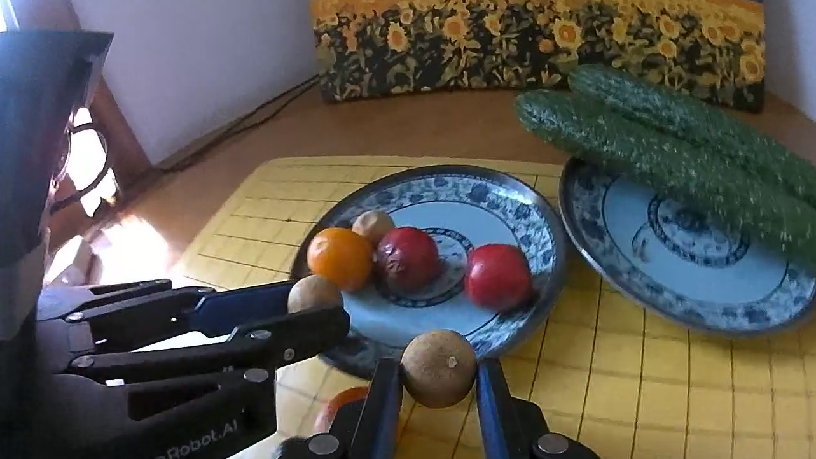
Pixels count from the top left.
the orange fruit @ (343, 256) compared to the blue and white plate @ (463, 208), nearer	The orange fruit.
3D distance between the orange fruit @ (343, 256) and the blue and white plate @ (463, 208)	81 mm.
